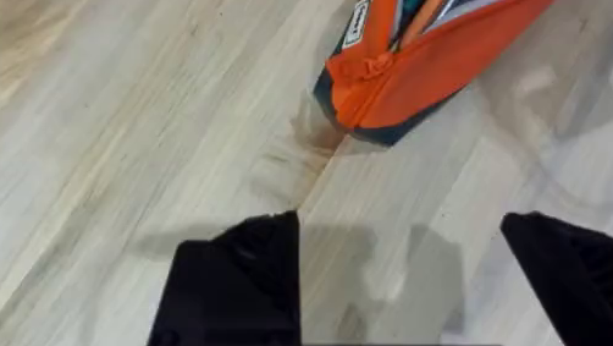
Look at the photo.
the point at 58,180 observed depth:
32 centimeters
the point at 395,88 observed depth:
29 centimeters
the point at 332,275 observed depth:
33 centimeters
